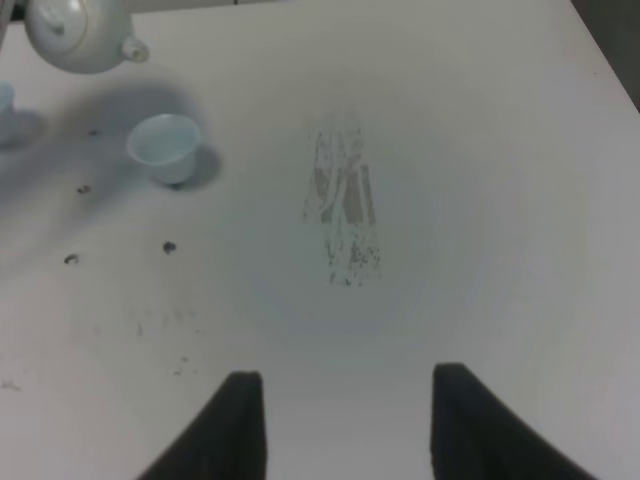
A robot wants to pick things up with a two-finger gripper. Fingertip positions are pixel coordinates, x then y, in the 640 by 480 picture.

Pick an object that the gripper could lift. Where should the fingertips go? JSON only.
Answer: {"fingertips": [[122, 175], [217, 150]]}

